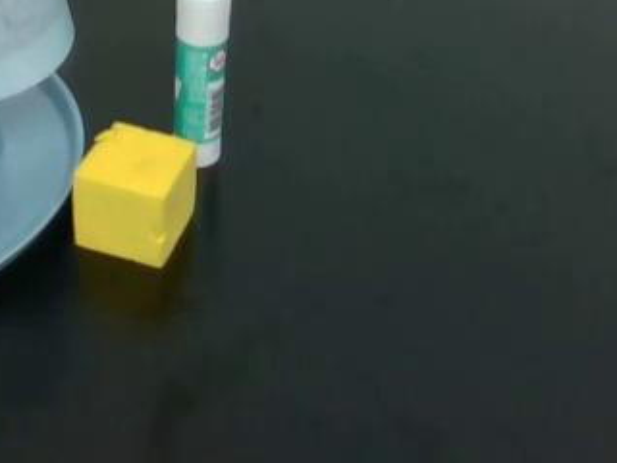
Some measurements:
hey which is further back, point (504, 303) or point (492, 35)
Tell me briefly.
Answer:
For point (504, 303) versus point (492, 35), the deeper object is point (492, 35).
How far does the camera sit from point (103, 263)? [centimeters] Tell me briefly.
Answer:
The range from the camera to point (103, 263) is 39.8cm.
Is point (452, 394) set back farther from the camera than point (398, 182)? Return a boolean.
Answer:
False
